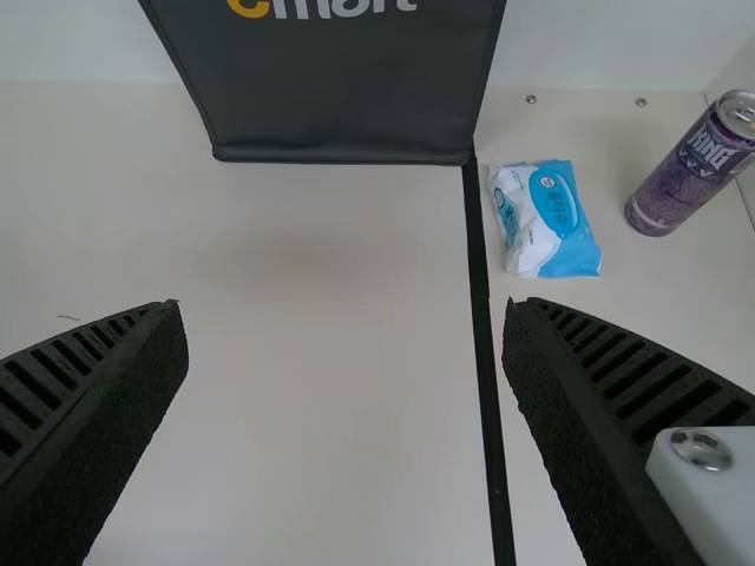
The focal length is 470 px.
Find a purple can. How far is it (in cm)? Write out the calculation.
Pixel: (695, 169)
Endpoints: (676, 145), (724, 187)
Size in pixels = sqrt((724 - 676)**2 + (187 - 145)**2) = 64 px
Real size ~ 5.6 cm
Depth = focal length * real size / size in pixels = 470 * 5.6 / 64 = 41.1 cm
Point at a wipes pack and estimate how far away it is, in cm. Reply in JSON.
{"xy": [549, 219], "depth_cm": 44.5}
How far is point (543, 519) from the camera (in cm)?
38.3
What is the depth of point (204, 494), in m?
0.389
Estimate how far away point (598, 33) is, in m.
0.532
